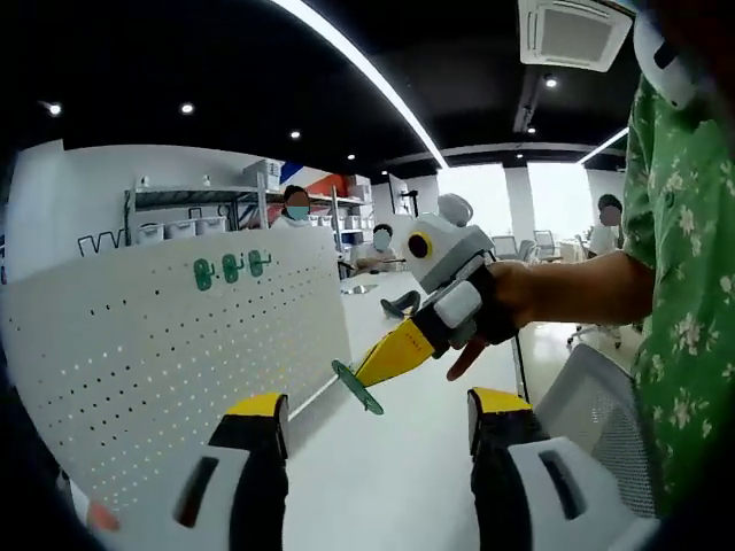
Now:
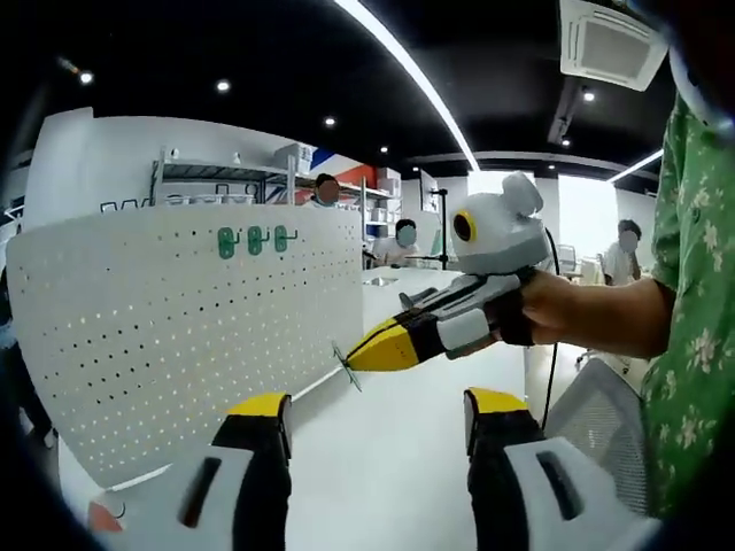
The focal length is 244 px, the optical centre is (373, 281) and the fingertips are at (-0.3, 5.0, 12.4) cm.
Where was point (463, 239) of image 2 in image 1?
[419, 257]
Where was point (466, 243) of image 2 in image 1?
[423, 260]
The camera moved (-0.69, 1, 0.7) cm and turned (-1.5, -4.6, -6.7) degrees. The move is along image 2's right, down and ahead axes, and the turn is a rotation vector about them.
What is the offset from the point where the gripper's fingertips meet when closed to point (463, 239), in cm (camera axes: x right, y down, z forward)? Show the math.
In image 1: (419, 257)
Lens distortion: too large to triangulate
Depth ≈ 18.5 cm
Right of the camera ≈ 7.2 cm
Down from the camera ≈ -3.4 cm
From the fingertips = (right, down, depth) − fingertips = (7.2, -3.4, 18.5) − (-0.3, 5.0, 12.4) = (7.5, -8.4, 6.1) cm
Is that point where the fingertips would close? no
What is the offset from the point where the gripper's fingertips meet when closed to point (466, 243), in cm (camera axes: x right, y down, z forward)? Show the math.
In image 1: (423, 260)
Lens distortion: too large to triangulate
Depth ≈ 18.3 cm
Right of the camera ≈ 7.4 cm
Down from the camera ≈ -3.0 cm
From the fingertips = (right, down, depth) − fingertips = (7.4, -3.0, 18.3) − (-0.3, 5.0, 12.4) = (7.7, -8.0, 5.9) cm
Is that point where the fingertips would close? no
